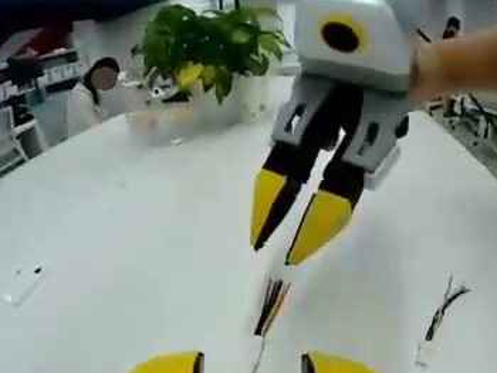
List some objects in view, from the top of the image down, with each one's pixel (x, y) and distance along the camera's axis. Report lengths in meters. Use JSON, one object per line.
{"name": "green potted plant", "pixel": [179, 44], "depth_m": 0.557}
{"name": "computer monitor", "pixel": [23, 71], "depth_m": 2.727}
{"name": "gray chair", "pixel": [50, 115], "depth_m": 1.756}
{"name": "small white plastic piece", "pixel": [23, 282], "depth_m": 0.257}
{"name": "small white plastic piece", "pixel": [425, 349], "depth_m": 0.167}

